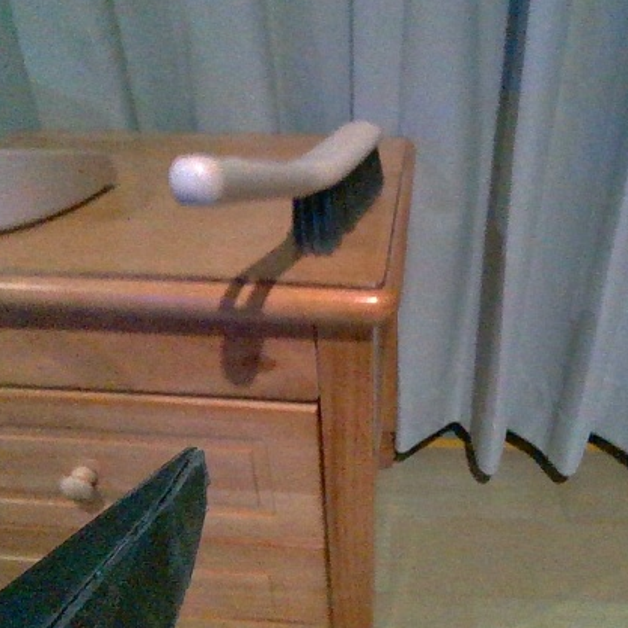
Operator: Lateral shift needed to align the end effector with the corner leg @ (348, 494), in m? Leave out the unit. Use signs: + is left.
Robot: +0.05
Operator: Report the distance the corner leg @ (348, 494) lies ahead of the fingertips along the gripper's heading. (in m) Leave out the unit.
Robot: 0.27
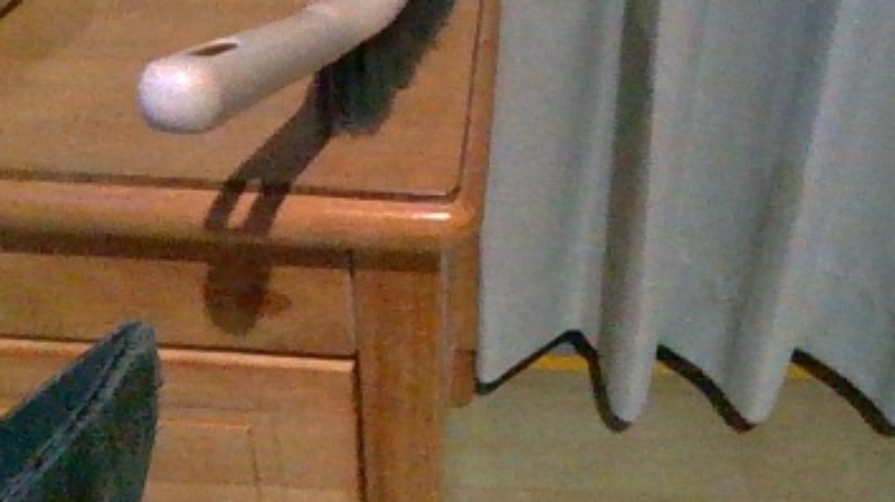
Operator: Lateral shift needed to align the end effector with the brush @ (300, 34), in m? Leave out the unit. Count left as positive.
Robot: +0.07
Operator: Report the distance the brush @ (300, 34) lies ahead of the fingertips along the gripper's heading. (in m) Leave out the unit.
Robot: 0.26
